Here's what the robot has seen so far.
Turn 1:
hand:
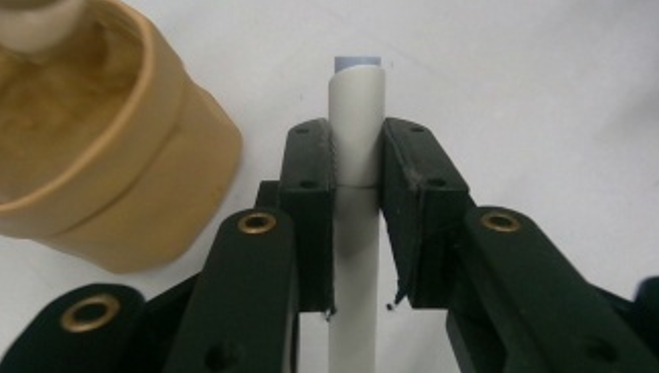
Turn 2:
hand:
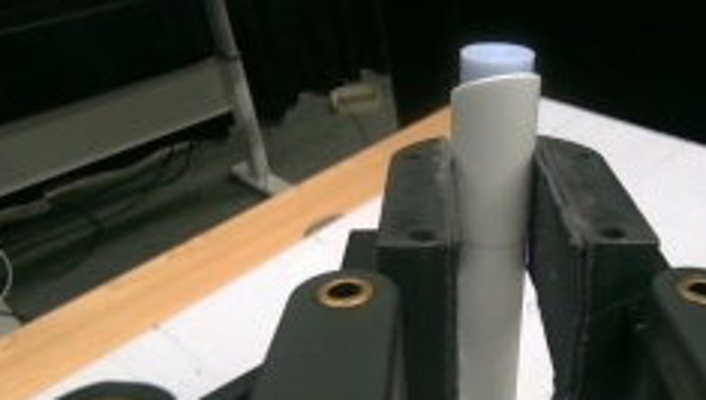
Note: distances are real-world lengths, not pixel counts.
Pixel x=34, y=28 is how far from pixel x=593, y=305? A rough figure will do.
167 cm
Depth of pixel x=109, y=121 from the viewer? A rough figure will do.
173 cm
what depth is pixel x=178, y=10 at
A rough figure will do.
175 cm
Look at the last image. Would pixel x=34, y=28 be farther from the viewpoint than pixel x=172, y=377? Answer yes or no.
yes
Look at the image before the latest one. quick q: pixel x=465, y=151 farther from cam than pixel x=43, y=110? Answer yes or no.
yes
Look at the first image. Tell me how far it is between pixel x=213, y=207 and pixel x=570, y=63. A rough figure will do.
18 cm
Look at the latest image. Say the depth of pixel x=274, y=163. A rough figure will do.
214 cm
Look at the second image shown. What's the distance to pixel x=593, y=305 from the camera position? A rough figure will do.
8 cm
